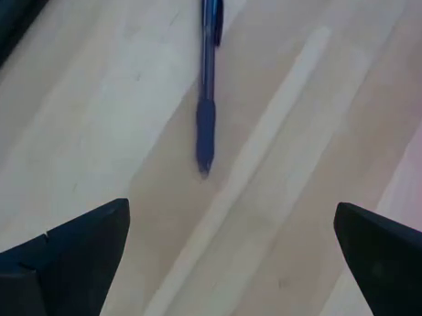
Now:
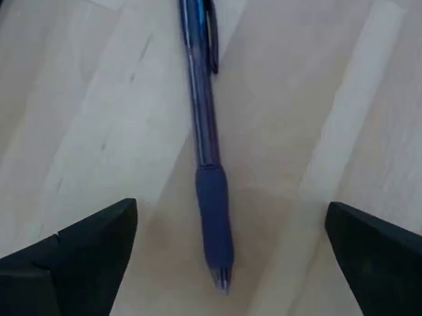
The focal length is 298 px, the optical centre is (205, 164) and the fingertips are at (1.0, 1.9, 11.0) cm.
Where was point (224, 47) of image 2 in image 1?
[226, 31]
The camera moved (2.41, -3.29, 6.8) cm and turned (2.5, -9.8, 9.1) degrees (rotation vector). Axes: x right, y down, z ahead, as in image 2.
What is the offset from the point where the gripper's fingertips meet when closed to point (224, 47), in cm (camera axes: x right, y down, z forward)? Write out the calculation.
In image 1: (226, 31)
Lens distortion: small
Without the rotation = (226, 31) rotated by (-2.5, 9.8, -9.1) degrees = (257, 38)
Disparity in x = 257 − 224 = 33 px
Pixels from centre = 257 − 205 = 52 px
Depth = (focal length × move right − pixels from centre × move ahead) / disparity = (298 × 2.41 − 52 × 6.8) / 33 = (718.18 − 353.6) / 33 = 364.58 / 33 = 11.0 cm
Right of the camera = (x − centre x) × depth / focal length = (224 − 205) × 11.0 / 298 = 0.7 cm
Down from the camera = (y − centre y) × depth / focal length = (47 − 164) × 11.0 / 298 = -4.3 cm
From the fingertips = (right, down, depth) − fingertips = (0.7, -4.3, 11.0) − (1.0, 1.9, 11.0) = (-0.3, -6.2, 0.0) cm
Between the fingers? no
